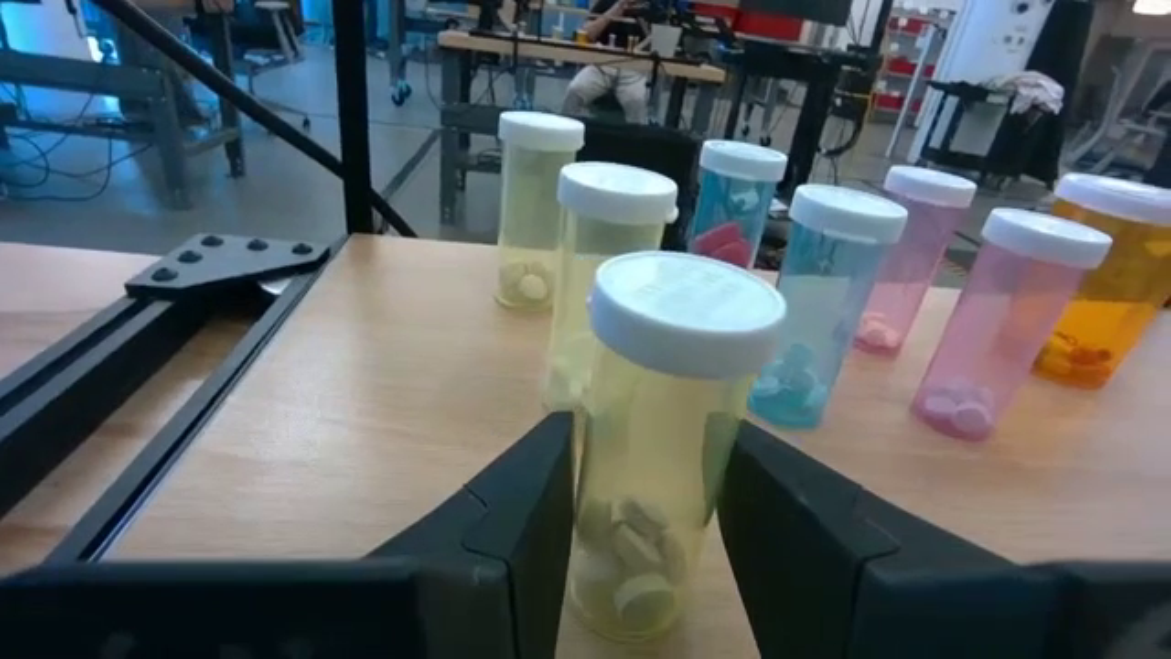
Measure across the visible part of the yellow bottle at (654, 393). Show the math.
Physical size ≈ 6.7 cm
Opposite edges: (578, 610), (703, 257)
Size in pixels = √((703 - 578)² + (610 - 257)²) = 374 px
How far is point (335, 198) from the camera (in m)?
2.90
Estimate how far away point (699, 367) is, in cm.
8.0
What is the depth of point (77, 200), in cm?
244.6
